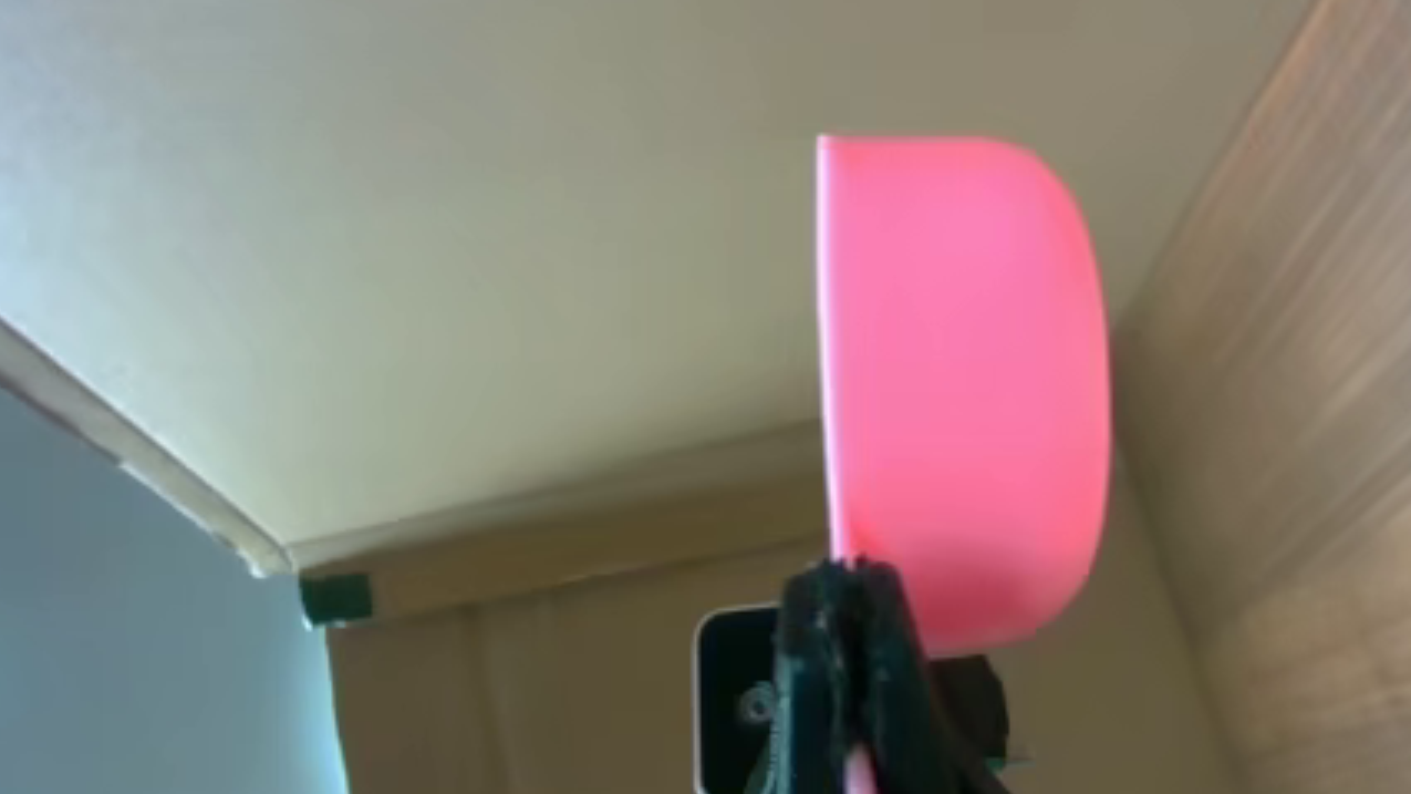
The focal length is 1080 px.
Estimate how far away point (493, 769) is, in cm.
92.7
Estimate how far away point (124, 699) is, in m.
2.131
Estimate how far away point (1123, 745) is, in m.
0.923
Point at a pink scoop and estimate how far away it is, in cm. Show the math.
Pixel: (961, 297)
Edges: (826, 396), (1108, 390)
Size in the image = √((1108 - 826)² + (396 - 390)²) = 282 px
Real size ≈ 3.4 cm
Depth = focal length · real size / size in the image = 1080 · 3.4 / 282 = 13.0 cm
